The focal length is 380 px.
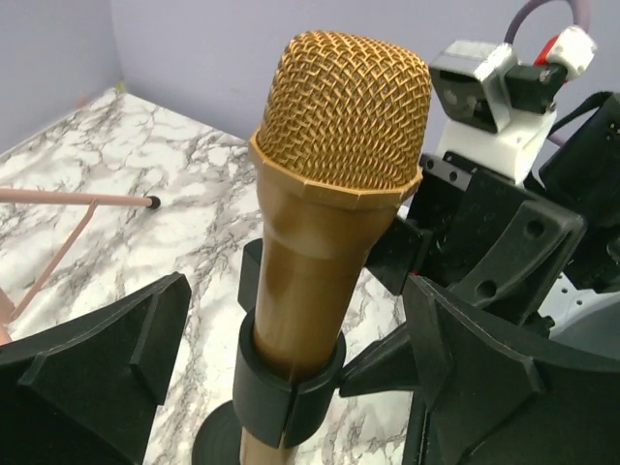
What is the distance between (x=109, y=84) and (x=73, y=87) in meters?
0.094

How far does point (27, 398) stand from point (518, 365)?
0.290ft

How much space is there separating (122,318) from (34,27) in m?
0.702

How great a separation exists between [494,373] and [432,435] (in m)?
0.458

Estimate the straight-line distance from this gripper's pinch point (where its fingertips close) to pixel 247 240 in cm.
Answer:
45.7

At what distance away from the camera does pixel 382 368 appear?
17.4 cm

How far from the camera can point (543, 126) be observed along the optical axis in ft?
0.634

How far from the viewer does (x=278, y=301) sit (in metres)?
0.127

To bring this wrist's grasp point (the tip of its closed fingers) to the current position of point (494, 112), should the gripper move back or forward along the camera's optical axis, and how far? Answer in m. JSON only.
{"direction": "forward", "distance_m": 0.042}

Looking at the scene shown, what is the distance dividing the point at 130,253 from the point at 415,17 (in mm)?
532

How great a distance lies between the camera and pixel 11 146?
0.613m

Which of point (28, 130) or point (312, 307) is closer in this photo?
point (312, 307)

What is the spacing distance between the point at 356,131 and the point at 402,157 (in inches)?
0.56

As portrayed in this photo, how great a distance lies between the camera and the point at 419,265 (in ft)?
0.805

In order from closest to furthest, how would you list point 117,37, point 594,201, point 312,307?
point 312,307 < point 594,201 < point 117,37

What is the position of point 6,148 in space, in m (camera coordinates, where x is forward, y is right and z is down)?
(0.606, -0.495, -0.143)

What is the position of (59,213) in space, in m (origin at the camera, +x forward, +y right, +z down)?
(0.552, -0.372, -0.035)

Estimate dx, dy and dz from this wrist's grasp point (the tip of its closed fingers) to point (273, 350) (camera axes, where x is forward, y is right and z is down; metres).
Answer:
(-0.010, -0.008, 0.022)

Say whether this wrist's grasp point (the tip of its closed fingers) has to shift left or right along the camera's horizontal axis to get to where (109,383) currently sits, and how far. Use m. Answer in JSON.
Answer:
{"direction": "left", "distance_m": 0.043}

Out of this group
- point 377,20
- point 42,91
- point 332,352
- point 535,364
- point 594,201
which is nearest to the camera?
point 535,364

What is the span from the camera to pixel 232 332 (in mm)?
495

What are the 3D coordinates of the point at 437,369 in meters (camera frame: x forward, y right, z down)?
(0.115, 0.038, 0.040)

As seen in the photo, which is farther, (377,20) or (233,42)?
(233,42)

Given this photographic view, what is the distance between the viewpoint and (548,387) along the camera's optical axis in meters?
0.061

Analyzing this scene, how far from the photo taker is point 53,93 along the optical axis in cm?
65.5

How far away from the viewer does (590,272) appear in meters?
0.273

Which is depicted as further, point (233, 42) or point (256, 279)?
point (233, 42)
